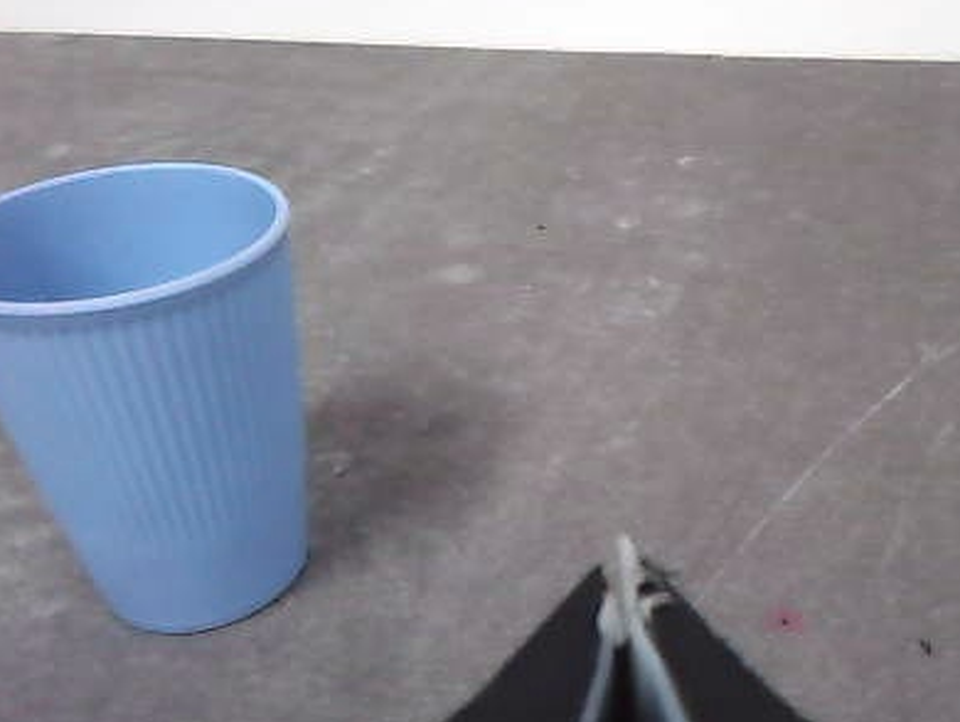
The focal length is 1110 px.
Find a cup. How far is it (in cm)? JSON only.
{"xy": [126, 385], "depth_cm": 25.0}
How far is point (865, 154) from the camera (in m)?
0.583
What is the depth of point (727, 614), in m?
0.304
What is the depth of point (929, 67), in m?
0.701
